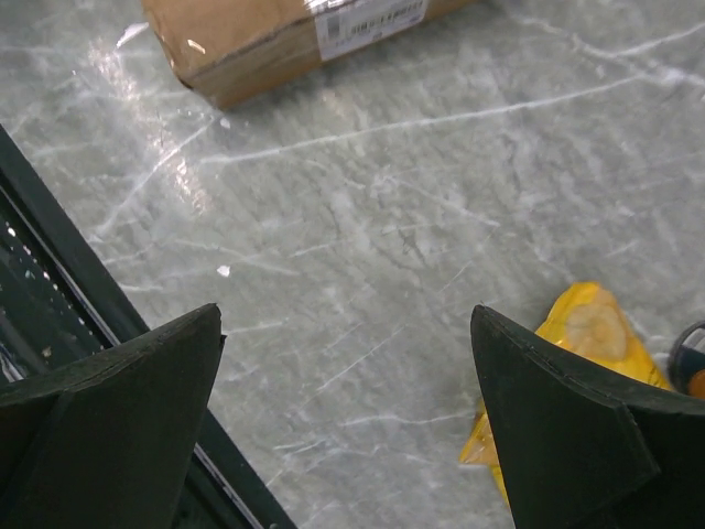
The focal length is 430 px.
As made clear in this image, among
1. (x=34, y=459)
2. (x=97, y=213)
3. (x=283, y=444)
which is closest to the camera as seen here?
(x=34, y=459)

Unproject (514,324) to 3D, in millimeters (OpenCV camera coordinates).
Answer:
(44, 18, 123)

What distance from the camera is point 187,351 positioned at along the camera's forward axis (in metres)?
0.12

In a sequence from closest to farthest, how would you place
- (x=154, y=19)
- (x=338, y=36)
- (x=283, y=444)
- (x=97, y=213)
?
(x=154, y=19)
(x=338, y=36)
(x=97, y=213)
(x=283, y=444)

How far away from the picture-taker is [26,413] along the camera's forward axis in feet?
0.21

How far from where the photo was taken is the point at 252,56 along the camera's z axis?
24.5cm

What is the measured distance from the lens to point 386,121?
12.41 inches

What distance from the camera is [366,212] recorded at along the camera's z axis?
32.3 centimetres

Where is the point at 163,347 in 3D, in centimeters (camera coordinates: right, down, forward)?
(-4.8, 2.1, 10.5)

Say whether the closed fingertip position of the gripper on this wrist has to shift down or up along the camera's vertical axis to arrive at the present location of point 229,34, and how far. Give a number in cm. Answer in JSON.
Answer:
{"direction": "up", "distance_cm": 14.0}

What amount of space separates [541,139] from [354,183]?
0.472 ft

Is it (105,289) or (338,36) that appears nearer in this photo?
(338,36)

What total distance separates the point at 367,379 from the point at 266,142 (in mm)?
195

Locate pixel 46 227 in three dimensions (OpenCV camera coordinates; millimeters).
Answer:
(-232, -25, 317)

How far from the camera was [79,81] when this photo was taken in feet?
0.99

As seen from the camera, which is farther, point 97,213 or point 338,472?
point 338,472

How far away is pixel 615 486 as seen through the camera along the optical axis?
0.215ft

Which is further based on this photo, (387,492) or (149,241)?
(387,492)

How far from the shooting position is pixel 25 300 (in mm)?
318

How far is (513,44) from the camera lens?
1.025 ft

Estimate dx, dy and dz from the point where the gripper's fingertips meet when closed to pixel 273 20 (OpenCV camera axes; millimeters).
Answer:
(-41, -148, 81)

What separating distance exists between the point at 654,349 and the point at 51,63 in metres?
0.50

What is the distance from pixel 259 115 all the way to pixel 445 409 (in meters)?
0.27

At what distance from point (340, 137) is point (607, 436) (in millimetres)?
280

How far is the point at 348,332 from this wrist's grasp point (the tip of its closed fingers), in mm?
188

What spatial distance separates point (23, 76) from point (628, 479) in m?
0.40

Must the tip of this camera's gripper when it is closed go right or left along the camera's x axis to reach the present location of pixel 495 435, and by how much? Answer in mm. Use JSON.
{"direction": "right", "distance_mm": 44}
